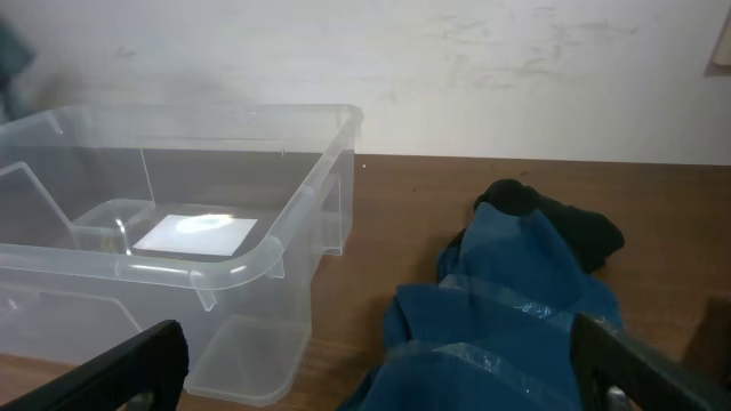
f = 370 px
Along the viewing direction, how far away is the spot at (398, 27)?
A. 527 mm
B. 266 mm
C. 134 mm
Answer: A
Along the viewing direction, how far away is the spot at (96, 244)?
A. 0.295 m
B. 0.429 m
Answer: B
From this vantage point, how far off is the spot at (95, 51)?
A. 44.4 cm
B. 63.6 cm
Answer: B
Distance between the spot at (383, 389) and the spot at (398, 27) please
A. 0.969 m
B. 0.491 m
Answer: B
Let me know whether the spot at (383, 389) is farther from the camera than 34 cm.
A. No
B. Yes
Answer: A
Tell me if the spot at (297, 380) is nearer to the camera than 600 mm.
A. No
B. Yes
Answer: B
